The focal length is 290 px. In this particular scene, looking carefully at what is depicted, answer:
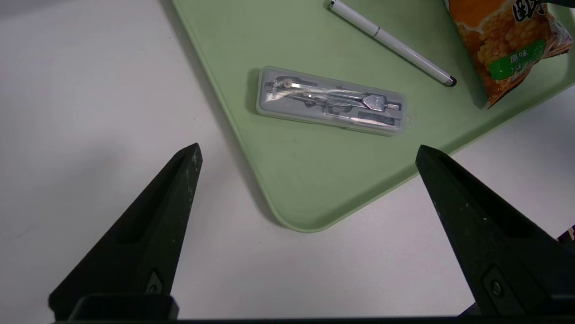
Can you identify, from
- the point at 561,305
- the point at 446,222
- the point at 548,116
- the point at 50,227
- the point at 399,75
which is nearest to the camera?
the point at 561,305

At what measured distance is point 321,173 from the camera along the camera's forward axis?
0.235m

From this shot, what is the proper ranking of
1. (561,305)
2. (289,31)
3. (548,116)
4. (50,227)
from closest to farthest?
(561,305), (50,227), (289,31), (548,116)

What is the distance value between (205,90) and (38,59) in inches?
4.26

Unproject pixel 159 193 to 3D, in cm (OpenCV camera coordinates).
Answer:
(-4.0, 0.9, 9.1)

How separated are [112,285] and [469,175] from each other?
0.109m

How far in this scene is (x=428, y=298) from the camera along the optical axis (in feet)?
0.849

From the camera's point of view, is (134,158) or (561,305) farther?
(134,158)

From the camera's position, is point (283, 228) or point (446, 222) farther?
point (283, 228)

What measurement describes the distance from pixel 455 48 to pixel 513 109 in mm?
89

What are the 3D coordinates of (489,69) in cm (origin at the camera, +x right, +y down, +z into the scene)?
(18.4, -8.6, 26.0)

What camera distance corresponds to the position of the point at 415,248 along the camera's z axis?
0.844 feet

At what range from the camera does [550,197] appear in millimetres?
303

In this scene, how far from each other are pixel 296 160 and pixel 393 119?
0.291 ft

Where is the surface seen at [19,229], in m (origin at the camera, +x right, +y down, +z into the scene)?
(-0.170, 0.042, 0.182)

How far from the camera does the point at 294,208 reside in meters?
0.228

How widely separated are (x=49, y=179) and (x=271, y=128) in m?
0.154

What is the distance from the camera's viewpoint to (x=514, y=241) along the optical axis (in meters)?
0.075

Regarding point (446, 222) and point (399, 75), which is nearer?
point (446, 222)

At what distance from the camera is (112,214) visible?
197 mm

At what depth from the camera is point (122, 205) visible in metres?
0.199

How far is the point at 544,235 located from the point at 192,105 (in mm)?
205

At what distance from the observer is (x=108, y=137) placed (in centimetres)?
19.8
